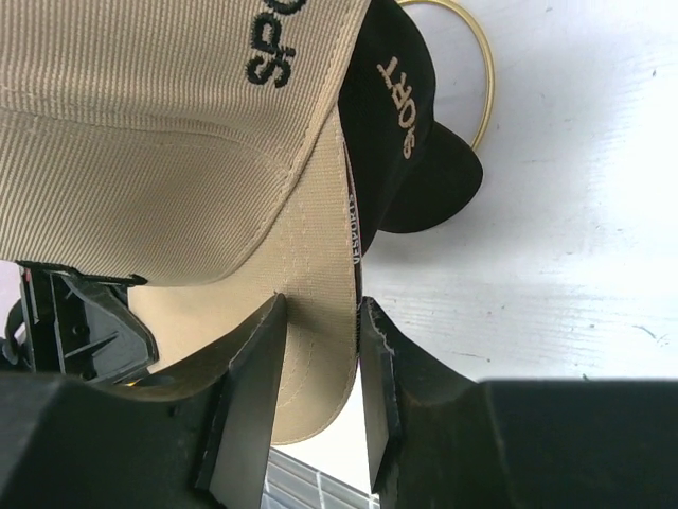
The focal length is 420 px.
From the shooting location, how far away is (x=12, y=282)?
2.398 ft

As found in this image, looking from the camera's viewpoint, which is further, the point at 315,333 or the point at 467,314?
the point at 467,314

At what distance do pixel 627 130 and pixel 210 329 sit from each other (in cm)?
23.9

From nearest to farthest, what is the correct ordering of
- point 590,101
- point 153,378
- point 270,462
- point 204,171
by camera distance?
point 153,378 < point 204,171 < point 590,101 < point 270,462

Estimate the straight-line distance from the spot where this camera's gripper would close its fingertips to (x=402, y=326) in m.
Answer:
0.203

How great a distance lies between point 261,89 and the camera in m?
0.107

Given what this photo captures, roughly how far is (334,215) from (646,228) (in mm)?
193

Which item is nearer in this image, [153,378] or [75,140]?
[153,378]

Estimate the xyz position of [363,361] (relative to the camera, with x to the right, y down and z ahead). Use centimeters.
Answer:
(0.7, 2.7, 11.4)

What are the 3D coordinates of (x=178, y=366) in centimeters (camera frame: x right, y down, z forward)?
(-3.3, 2.2, 8.6)

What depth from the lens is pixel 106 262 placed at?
0.130m

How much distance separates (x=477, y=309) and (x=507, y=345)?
31 mm

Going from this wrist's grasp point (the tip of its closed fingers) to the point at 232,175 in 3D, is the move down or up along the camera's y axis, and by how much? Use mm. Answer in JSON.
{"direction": "up", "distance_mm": 42}

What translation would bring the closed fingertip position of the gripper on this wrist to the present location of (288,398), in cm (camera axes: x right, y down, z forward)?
(-1.4, 3.8, 1.6)

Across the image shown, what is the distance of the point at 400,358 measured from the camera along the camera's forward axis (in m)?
0.090

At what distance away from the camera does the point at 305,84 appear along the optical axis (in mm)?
110

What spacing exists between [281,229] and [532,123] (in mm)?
194

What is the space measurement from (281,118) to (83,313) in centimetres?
22.4

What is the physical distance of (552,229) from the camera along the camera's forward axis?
10.00 inches

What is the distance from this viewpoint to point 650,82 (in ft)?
0.698

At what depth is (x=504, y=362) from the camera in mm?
287

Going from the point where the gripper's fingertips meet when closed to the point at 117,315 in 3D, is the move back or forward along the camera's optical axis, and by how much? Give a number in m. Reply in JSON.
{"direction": "forward", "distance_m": 0.093}

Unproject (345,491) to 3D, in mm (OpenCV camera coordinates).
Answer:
(7, 234, 418)

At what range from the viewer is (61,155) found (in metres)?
0.101

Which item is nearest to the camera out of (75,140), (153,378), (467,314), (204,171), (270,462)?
(153,378)

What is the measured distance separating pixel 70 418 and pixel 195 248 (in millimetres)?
111

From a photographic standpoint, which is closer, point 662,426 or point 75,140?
point 662,426
